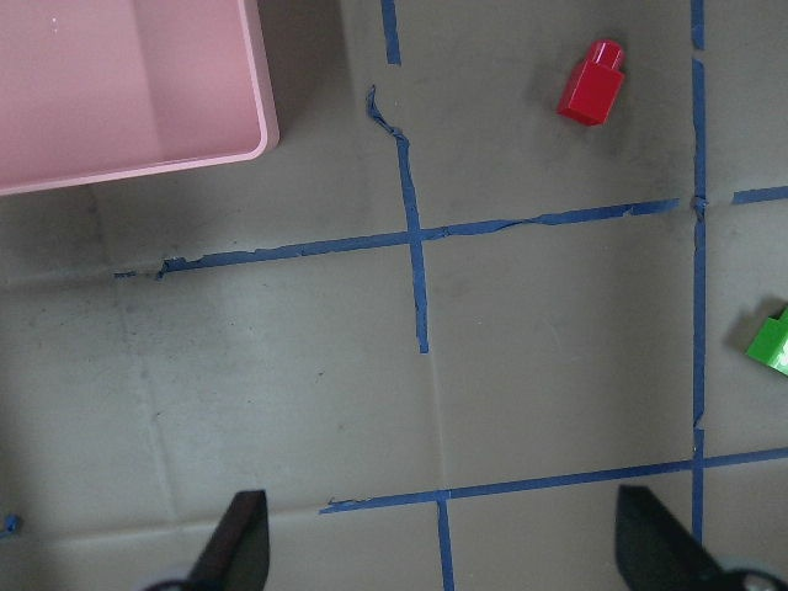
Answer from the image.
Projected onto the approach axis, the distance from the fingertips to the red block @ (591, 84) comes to 28.5 cm.
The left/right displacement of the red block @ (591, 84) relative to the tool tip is 13.1 cm right.
